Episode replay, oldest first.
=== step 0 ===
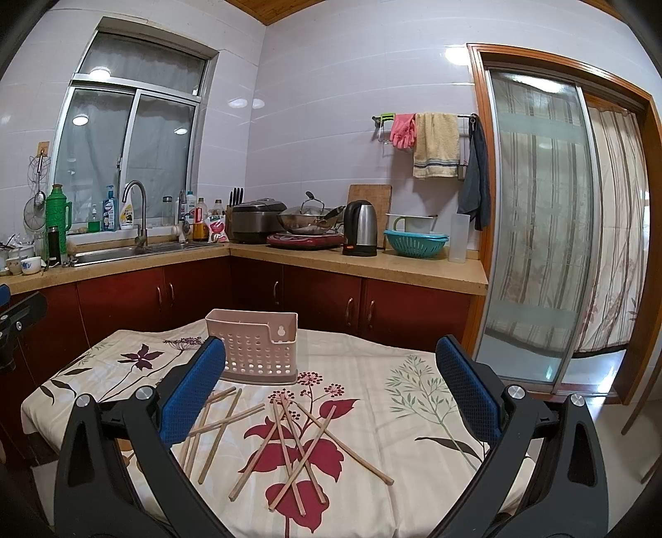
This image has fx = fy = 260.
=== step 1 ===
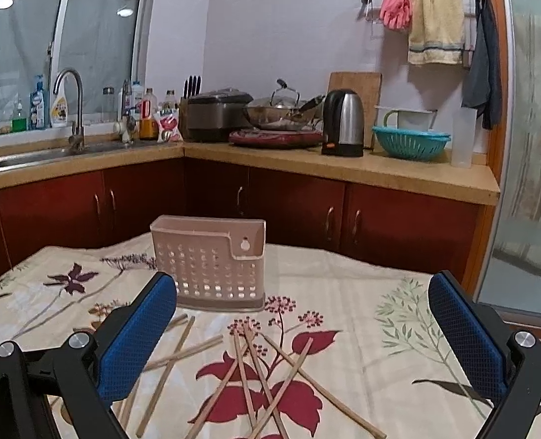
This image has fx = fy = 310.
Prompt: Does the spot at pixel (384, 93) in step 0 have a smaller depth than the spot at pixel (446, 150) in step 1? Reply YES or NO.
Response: NO

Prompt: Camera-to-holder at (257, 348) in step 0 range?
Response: 480 mm

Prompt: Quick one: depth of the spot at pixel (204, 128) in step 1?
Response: 1309 mm

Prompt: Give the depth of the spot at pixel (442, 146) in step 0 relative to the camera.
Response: 1082 mm

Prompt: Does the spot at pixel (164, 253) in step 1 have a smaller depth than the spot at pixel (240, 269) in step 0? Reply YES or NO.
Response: YES

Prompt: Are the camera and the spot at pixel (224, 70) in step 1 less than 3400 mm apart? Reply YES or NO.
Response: YES

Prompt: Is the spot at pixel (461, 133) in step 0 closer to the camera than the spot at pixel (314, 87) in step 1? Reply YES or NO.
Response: YES

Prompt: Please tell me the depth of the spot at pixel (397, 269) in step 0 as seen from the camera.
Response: 828 mm

